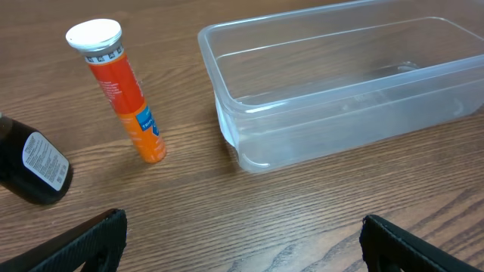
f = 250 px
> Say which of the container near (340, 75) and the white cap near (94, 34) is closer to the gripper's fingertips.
The white cap
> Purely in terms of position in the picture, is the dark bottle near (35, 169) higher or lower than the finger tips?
Higher
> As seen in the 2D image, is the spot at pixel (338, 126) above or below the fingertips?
Above
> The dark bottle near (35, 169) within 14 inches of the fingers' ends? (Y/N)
Y
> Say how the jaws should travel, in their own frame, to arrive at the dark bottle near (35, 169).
Left by 6.8 inches, down by 1.7 inches, forward by 3.9 inches
